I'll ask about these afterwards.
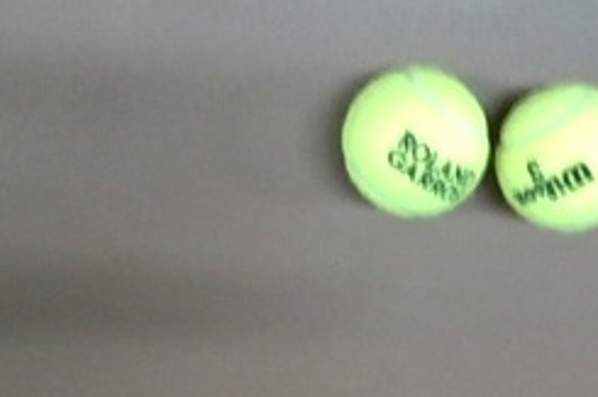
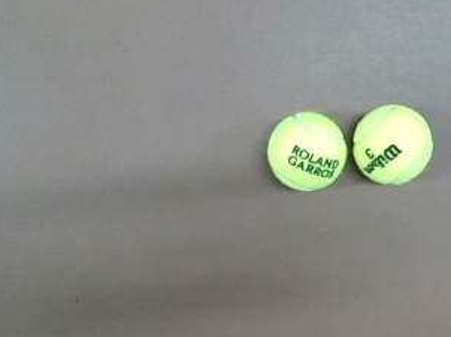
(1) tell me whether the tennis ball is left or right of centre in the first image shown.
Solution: Right.
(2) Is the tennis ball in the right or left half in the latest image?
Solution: Right.
